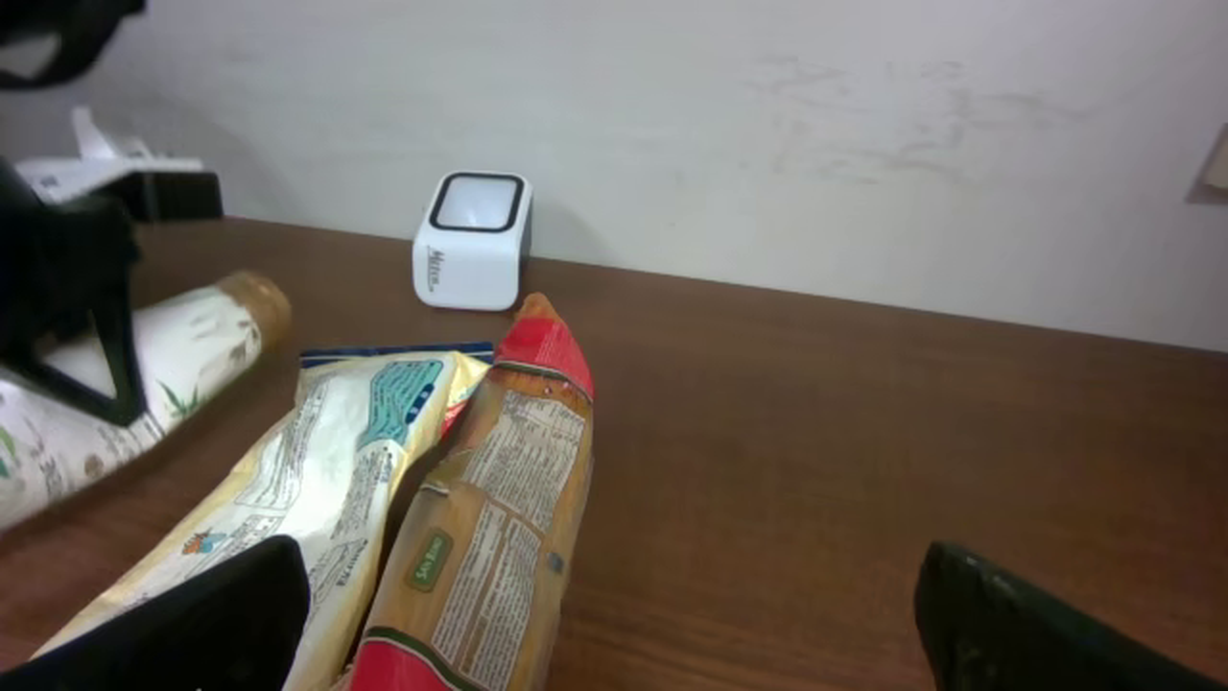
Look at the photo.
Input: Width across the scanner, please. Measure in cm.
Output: Approximately 9.4 cm.
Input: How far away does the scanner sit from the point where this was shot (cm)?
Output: Around 52.9 cm.
